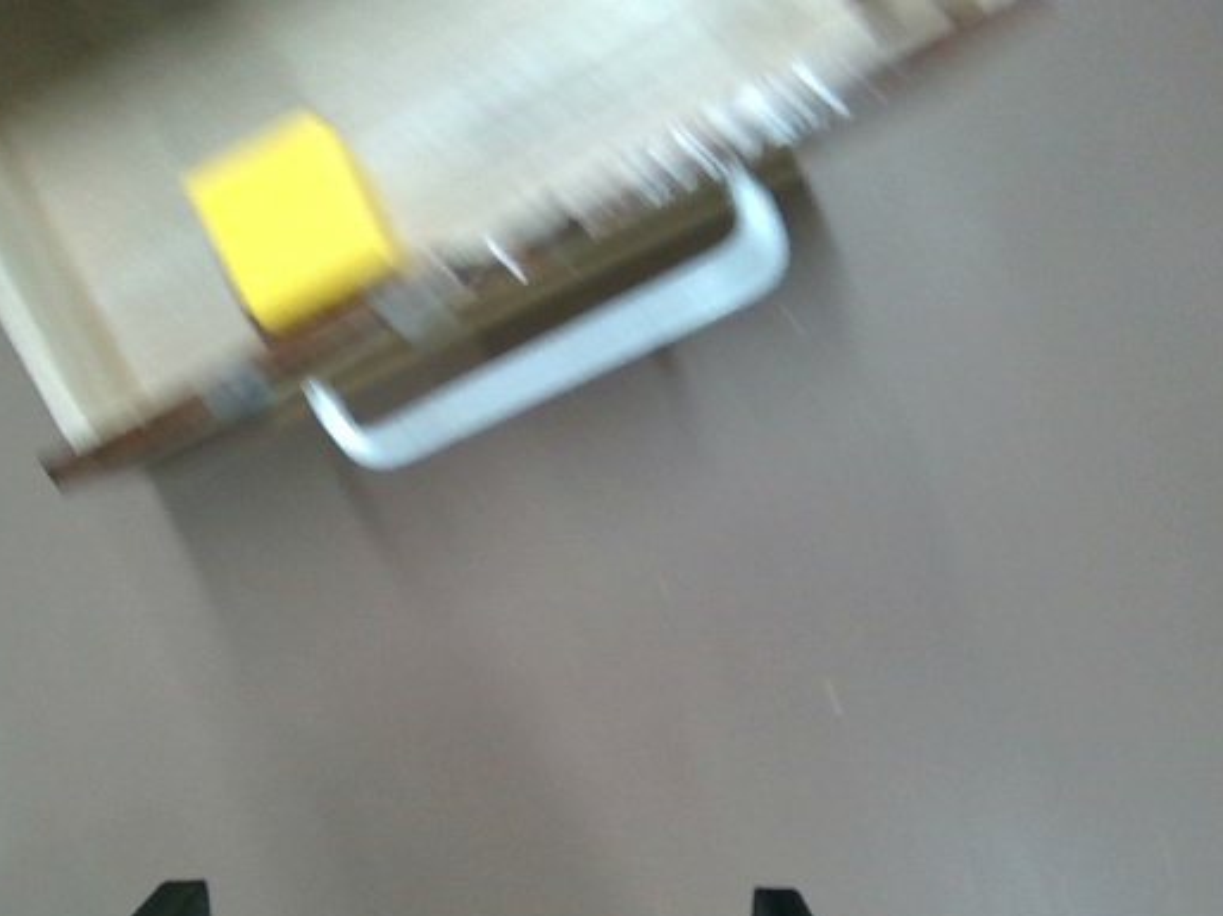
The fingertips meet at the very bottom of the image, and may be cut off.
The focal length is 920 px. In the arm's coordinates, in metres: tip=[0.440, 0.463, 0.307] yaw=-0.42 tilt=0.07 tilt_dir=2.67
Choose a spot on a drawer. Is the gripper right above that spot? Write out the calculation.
Drawer: pixel (562, 129)
Where the gripper would land: (567, 622)
Error right in the picture: about 0.006 m
Error up in the picture: about 0.200 m
Picture right, in the arm's axes = (cos(yaw), sin(yaw)) = (cos(-0.42), sin(-0.42)) = (0.913, -0.408)
Picture up, in the arm's axes = (-sin(yaw), cos(yaw)) = (0.408, 0.913)
Move = error right * picture right + error up * picture up = 0.006 * (0.913, -0.408) + 0.200 * (0.408, 0.913) = (0.087, 0.180) m
New position = tip + move = (0.440, 0.463) + (0.087, 0.180) = (0.527, 0.643) m
Distance to move = sqrt(0.087^2 + 0.180^2) = 0.200 m
Lined up (within 0.02 m)? 0.200 >= 0.02, so no
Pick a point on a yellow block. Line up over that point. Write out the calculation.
Yellow block: pixel (293, 220)
Where the gripper would land: (567, 622)
Error right in the picture: about -0.077 m
Error up in the picture: about 0.158 m
Picture right, in the arm's axes = (cos(yaw), sin(yaw)) = (cos(-0.42), sin(-0.42)) = (0.913, -0.408)
Picture up, in the arm's axes = (-sin(yaw), cos(yaw)) = (0.408, 0.913)
Move = error right * picture right + error up * picture up = -0.077 * (0.913, -0.408) + 0.158 * (0.408, 0.913) = (-0.006, 0.176) m
New position = tip + move = (0.440, 0.463) + (-0.006, 0.176) = (0.434, 0.639) m
Distance to move = sqrt((-0.006)^2 + 0.176^2) = 0.176 m
Lined up before moving (within 0.02 m)? 0.176 >= 0.02, so no
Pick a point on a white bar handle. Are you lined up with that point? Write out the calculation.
White bar handle: pixel (731, 274)
Where the gripper would land: (567, 622)
Error right in the picture: about 0.063 m
Error up in the picture: about 0.141 m
Picture right, in the arm's axes = (cos(yaw), sin(yaw)) = (cos(-0.42), sin(-0.42)) = (0.913, -0.408)
Picture up, in the arm's axes = (-sin(yaw), cos(yaw)) = (0.408, 0.913)
Move = error right * picture right + error up * picture up = 0.063 * (0.913, -0.408) + 0.141 * (0.408, 0.913) = (0.115, 0.103) m
New position = tip + move = (0.440, 0.463) + (0.115, 0.103) = (0.555, 0.566) m
Distance to move = sqrt(0.115^2 + 0.103^2) = 0.154 m
Lined up (within 0.02 m)? 0.154 >= 0.02, so no
